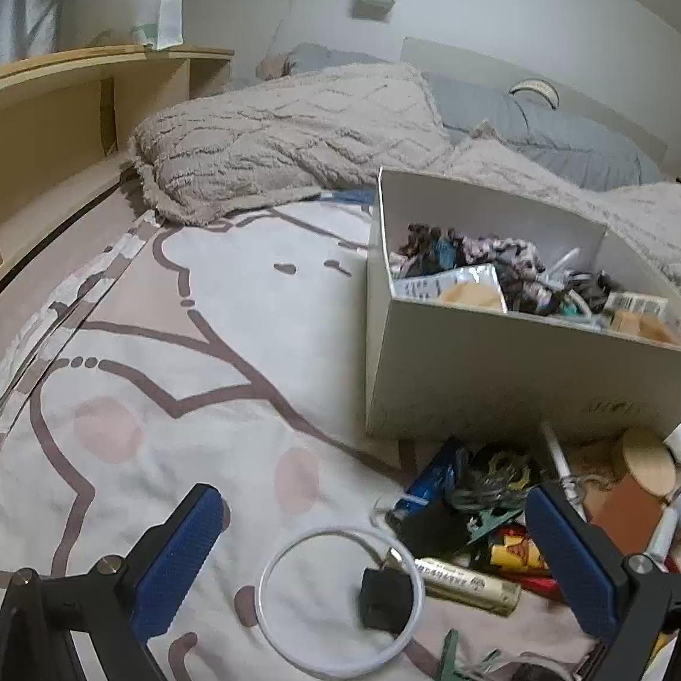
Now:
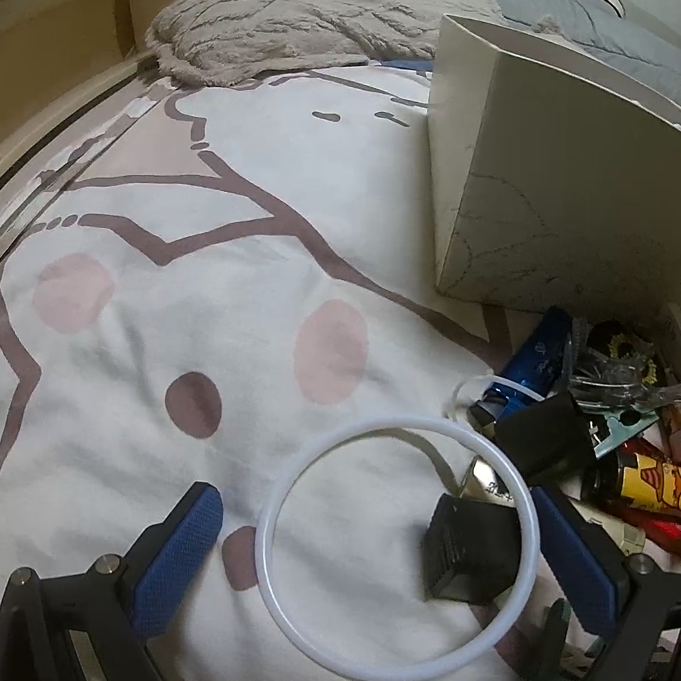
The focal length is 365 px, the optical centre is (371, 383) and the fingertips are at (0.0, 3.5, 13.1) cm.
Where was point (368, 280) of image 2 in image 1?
[318, 431]
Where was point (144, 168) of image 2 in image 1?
[145, 320]
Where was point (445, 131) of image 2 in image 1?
[376, 289]
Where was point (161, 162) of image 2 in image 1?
[158, 316]
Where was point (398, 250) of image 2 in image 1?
[338, 404]
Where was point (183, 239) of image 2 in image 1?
[188, 398]
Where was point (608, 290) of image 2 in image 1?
[493, 422]
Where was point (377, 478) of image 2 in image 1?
[328, 558]
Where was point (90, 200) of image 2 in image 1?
[105, 346]
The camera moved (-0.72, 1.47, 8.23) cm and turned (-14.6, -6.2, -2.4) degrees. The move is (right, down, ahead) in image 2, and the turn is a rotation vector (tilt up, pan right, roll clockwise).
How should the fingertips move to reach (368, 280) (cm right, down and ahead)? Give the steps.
Same point in image 1: (318, 431)
Lens distortion: small
Corrected for the turn = (318, 431) rotated by (14.6, 6.2, 2.4) degrees = (358, 336)
Disparity in y = 336 - 280 = 56 px
Pixels from centre = 336 - 383 = -47 px
Depth = (focal length * move down - pixels from centre * move ahead) / disparity = (365 * 1.47 - (-47) * 8.23) / 56 = (536.55 - (-386.81)) / 56 = 923.36 / 56 = 16.5 cm
Right of the camera = (x - centre x) * depth / focal length = (368 - 371) * 16.5 / 365 = -0.1 cm
Down from the camera = (y - centre y) * depth / focal length = (280 - 383) * 16.5 / 365 = -4.7 cm
From the fingertips = (right, down, depth) - fingertips = (-0.1, -4.7, 16.5) - (0.0, 3.5, 13.1) = (-0.1, -8.2, 3.4) cm
Between the fingers? no
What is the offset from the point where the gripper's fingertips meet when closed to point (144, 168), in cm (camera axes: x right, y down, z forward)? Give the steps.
Same point in image 1: (145, 320)
Lens distortion: too large to triangulate
Estimated depth ≈ 17.4 cm
Right of the camera ≈ -15.0 cm
Down from the camera ≈ -14.2 cm
From the fingertips = (right, down, depth) - fingertips = (-15.0, -14.2, 17.4) - (0.0, 3.5, 13.1) = (-15.0, -17.7, 4.3) cm
Between the fingers? no
